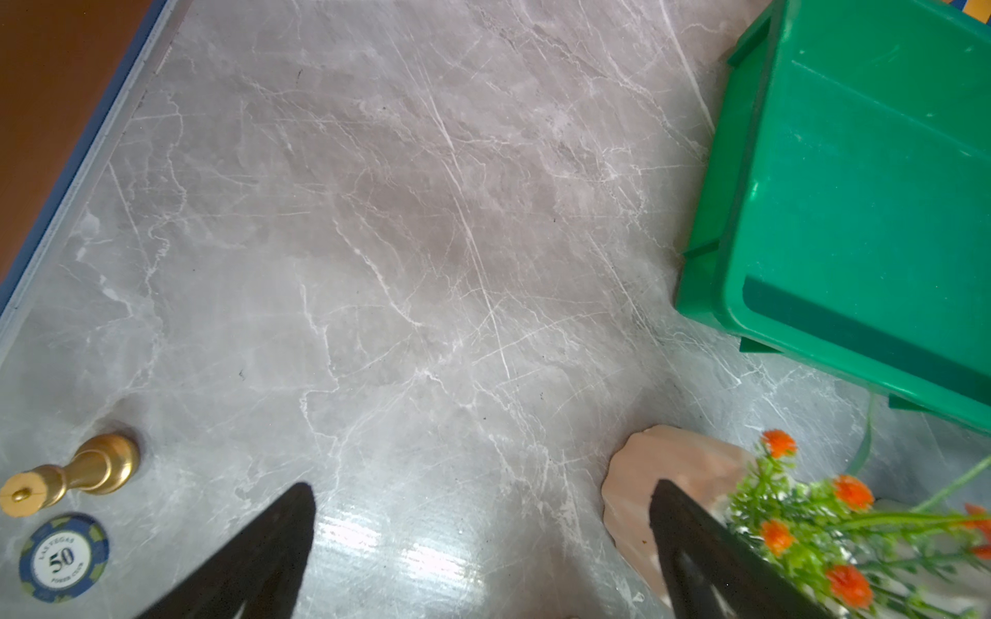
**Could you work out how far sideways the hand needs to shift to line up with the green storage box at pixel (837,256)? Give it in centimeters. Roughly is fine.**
27 centimeters right

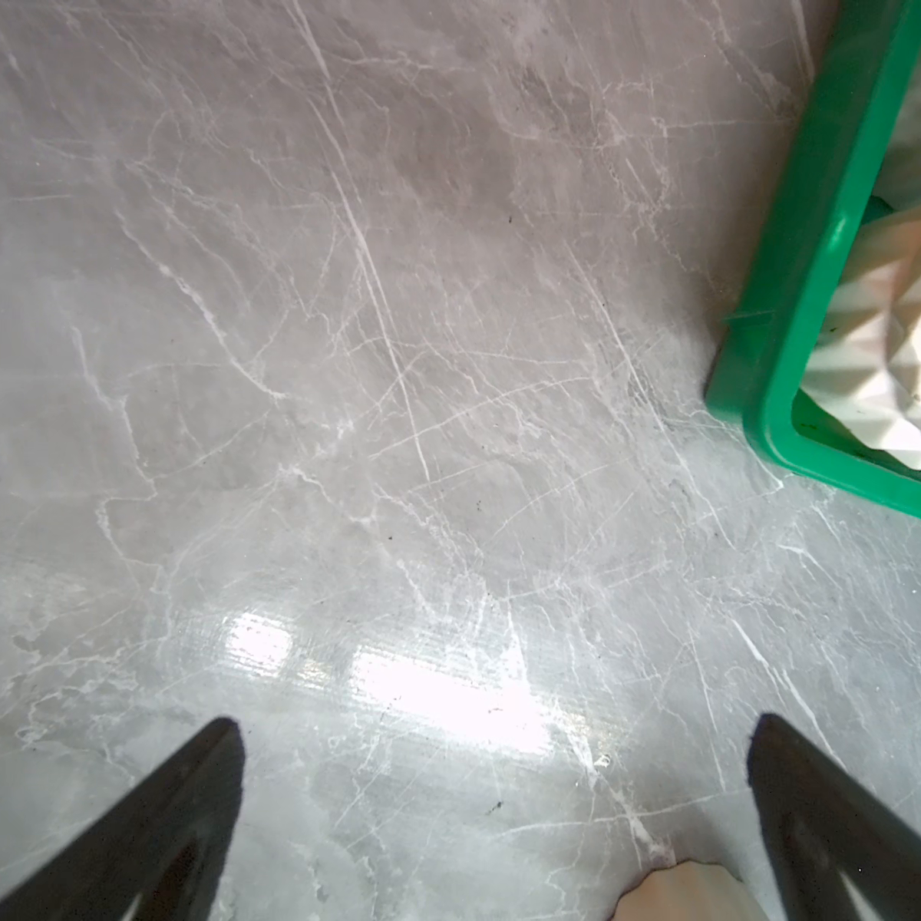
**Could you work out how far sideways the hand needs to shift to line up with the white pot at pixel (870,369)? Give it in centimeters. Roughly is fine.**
12 centimeters right

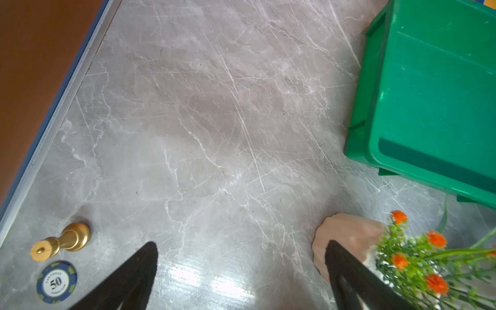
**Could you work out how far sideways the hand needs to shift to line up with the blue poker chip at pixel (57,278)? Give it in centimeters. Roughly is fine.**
21 centimeters left

